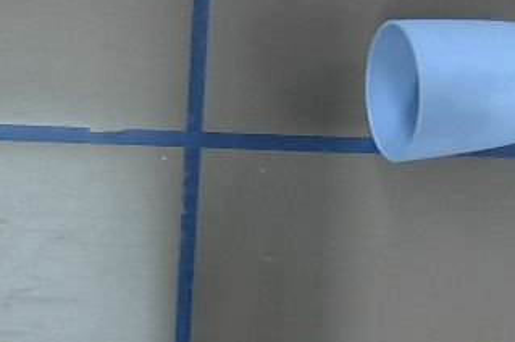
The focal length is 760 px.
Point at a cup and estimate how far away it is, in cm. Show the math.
Pixel: (452, 84)
Opposite edges: (481, 21), (481, 149)
Size in pixels = 149 − 21 = 128 px
Real size ≈ 6.9 cm
Distance from the camera = focal length × real size ÷ size in pixels = 760 × 6.9 ÷ 128 = 41.0 cm
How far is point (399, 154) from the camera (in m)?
0.422
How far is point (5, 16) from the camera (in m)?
0.445
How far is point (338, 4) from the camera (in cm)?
44.8
